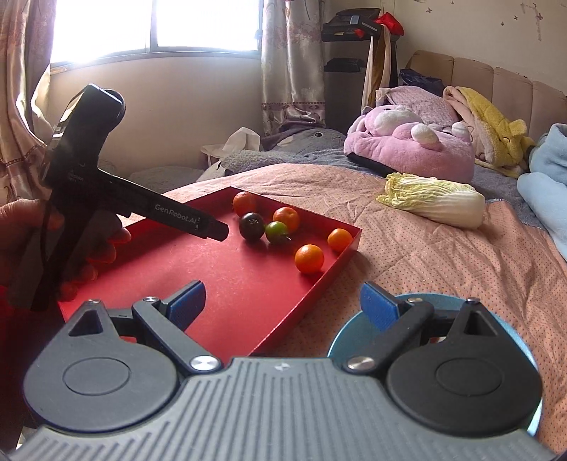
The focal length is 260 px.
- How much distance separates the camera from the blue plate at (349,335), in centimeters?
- Approximately 20.0 centimeters.
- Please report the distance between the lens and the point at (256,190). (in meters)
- Approximately 0.505 meters.
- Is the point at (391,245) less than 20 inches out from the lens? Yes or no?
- Yes.
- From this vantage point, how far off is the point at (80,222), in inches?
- Approximately 6.4 inches.
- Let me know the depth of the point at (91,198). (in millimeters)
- Approximately 152 millimeters.
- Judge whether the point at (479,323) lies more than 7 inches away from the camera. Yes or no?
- No.
